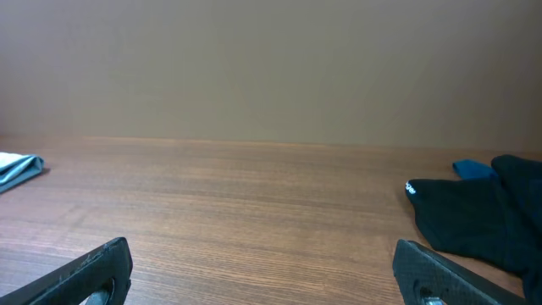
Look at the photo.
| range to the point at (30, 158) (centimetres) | 53.8 |
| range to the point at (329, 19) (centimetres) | 50.5 |
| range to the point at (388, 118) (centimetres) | 56.8 |
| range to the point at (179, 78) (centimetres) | 61.6 |
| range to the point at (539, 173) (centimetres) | 39.1 |
